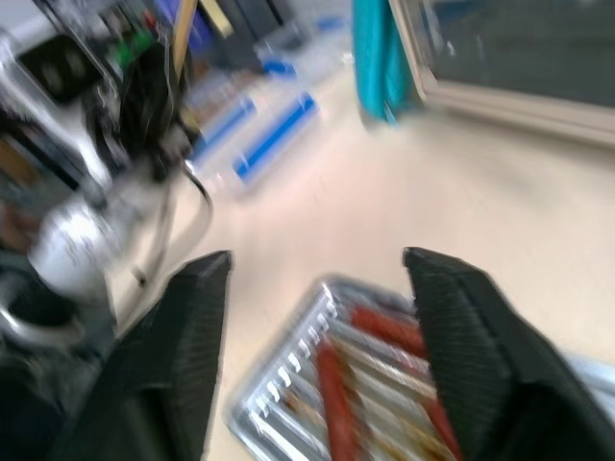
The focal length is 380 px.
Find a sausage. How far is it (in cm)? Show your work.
Position in the image: (342, 424)
Edges: (324, 403), (349, 399)
Size in pixels = sqrt((349 - 324)^2 + (403 - 399)^2) = 25 px
True size ≈ 1.6 cm
Distance = focal length * true size / size in pixels = 380 * 1.6 / 25 = 24.3 cm
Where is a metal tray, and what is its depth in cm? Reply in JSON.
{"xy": [276, 415], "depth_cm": 27.3}
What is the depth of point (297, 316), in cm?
33.6
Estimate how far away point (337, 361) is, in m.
0.272
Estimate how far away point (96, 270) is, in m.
0.289
